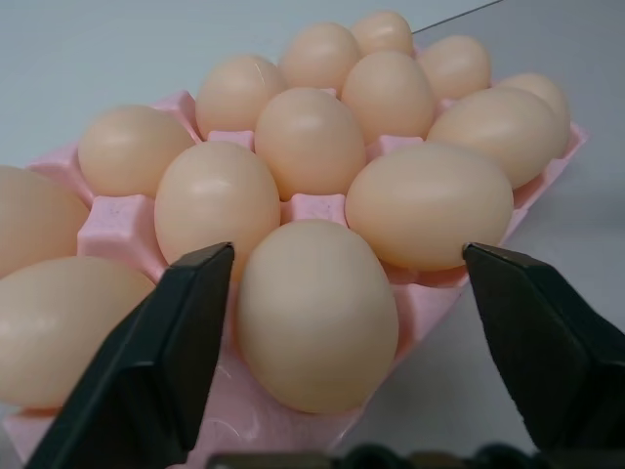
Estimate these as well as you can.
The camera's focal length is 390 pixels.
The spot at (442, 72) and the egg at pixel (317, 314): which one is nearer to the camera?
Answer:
The egg at pixel (317, 314) is nearer.
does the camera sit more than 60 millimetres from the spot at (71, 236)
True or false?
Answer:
true
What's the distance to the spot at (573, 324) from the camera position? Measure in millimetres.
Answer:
It's 64 millimetres away.
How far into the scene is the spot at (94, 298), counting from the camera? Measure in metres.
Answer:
The depth is 0.091 metres.
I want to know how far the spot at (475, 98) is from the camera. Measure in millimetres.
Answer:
I'd estimate 141 millimetres.
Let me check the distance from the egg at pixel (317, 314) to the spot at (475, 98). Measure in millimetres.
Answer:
Around 107 millimetres.
